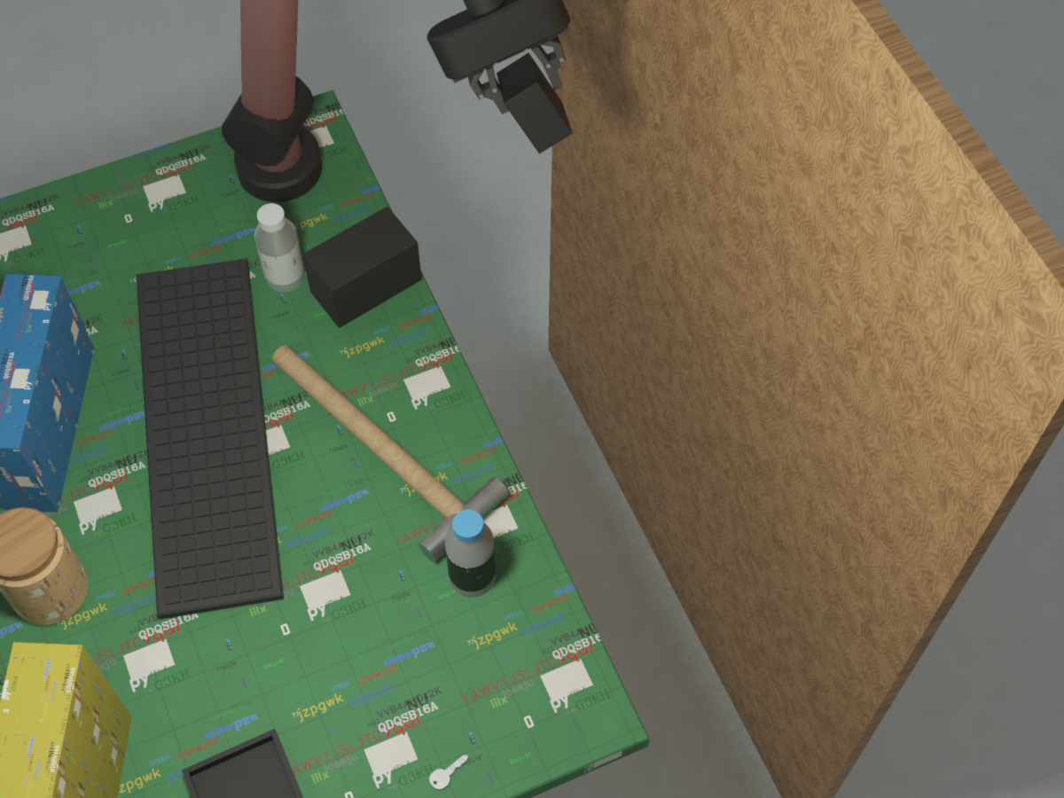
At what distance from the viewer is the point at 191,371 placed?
1.745 meters

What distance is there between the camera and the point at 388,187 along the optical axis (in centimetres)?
295.9

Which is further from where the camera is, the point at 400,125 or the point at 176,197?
the point at 400,125

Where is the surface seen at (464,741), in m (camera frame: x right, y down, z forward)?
(-0.068, 0.343, 1.550)

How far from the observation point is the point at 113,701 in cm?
149.2

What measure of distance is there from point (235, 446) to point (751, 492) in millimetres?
676

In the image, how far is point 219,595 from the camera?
1613 mm

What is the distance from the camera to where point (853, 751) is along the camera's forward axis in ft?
6.495

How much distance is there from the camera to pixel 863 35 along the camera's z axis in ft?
4.223

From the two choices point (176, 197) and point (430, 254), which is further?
point (430, 254)

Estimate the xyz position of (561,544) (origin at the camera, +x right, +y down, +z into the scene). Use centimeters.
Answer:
(5.0, 24.3, 258.8)

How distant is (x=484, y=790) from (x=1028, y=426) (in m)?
0.635

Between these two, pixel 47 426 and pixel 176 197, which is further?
pixel 176 197

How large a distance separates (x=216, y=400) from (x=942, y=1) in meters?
2.071

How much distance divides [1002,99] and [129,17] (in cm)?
176.8

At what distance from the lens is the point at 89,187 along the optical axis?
1.895 meters

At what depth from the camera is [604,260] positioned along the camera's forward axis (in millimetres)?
2240
